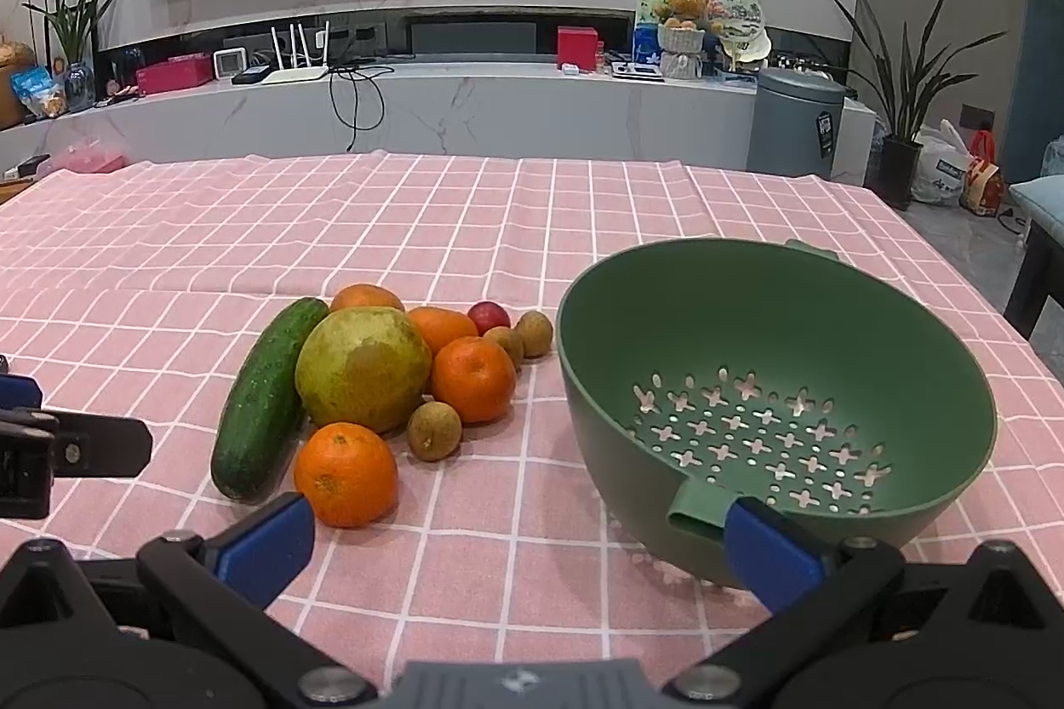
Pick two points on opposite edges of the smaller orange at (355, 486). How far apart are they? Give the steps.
Real span ≈ 4.3 cm
Opposite edges: (317, 432), (377, 518)
Apparent span = √((377 - 317)² + (518 - 432)²) = 105 px
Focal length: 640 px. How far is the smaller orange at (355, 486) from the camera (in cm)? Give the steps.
Distance from the camera = focal length × real span / apparent span = 640 × 4.3 / 105 = 26.2 cm
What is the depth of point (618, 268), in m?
0.294
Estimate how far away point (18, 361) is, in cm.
34.9
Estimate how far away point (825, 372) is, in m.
0.313
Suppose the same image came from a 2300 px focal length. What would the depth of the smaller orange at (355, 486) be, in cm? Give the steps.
Distance from the camera = focal length × real span / apparent span = 2300 × 4.3 / 105 = 94.2 cm
